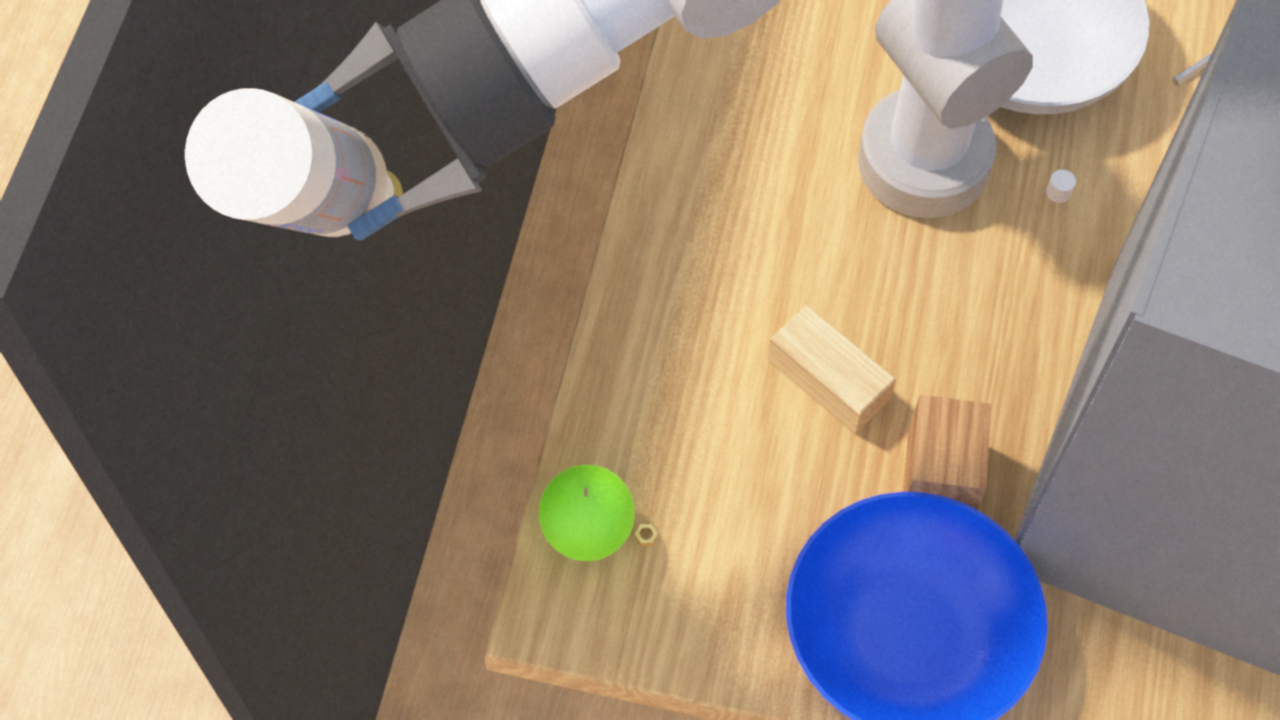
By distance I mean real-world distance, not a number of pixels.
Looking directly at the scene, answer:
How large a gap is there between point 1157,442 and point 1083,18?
506mm

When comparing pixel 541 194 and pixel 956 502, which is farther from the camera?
pixel 541 194

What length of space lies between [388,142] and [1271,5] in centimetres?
71.5

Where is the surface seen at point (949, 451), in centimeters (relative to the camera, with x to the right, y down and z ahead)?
(19.7, 5.8, 120.7)

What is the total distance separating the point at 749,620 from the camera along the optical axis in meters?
1.214

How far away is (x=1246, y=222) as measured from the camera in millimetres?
955

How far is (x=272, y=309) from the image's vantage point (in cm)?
127.1

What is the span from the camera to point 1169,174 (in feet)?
3.495

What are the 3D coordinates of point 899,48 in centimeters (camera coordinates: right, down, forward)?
(16.9, -20.3, 123.9)

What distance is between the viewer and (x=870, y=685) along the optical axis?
1.190m

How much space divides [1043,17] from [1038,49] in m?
0.030

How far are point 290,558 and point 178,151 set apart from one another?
1.615 ft

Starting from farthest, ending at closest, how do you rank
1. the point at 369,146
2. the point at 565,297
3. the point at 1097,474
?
the point at 565,297 → the point at 1097,474 → the point at 369,146

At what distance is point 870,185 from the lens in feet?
4.436

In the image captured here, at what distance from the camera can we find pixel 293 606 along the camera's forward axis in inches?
58.66

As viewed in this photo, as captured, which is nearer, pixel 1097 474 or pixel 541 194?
pixel 1097 474

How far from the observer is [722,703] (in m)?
1.188
